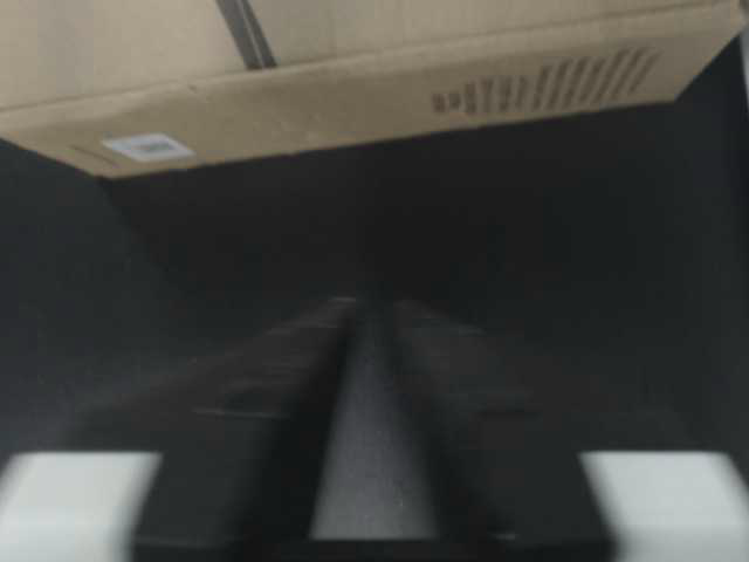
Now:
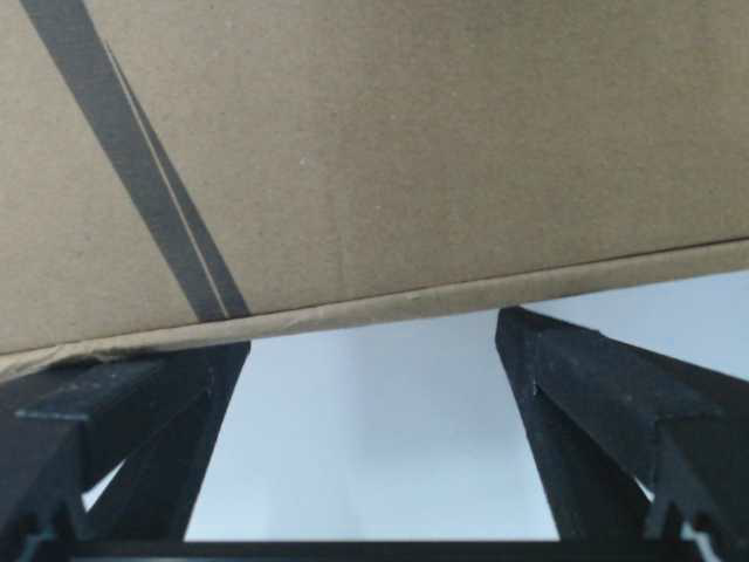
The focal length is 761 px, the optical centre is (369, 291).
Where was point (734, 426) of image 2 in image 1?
on the gripper
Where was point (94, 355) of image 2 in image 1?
moved
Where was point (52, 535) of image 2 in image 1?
on the gripper
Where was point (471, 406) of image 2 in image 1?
out of view
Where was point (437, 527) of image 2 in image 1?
out of view
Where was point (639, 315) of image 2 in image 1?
out of view
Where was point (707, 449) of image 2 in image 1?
on the gripper
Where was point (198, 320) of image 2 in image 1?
moved
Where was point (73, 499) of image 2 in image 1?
on the gripper
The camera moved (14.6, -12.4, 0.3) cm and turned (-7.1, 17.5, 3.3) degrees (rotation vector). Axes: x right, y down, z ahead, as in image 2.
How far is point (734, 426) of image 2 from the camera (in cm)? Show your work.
Same point in image 1: it moves with the camera, so can't triangulate
Estimated depth ≈ 8.5 cm
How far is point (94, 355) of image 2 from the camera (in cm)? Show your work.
Same point in image 1: it moved, so can't triangulate
Estimated depth ≈ 10.8 cm
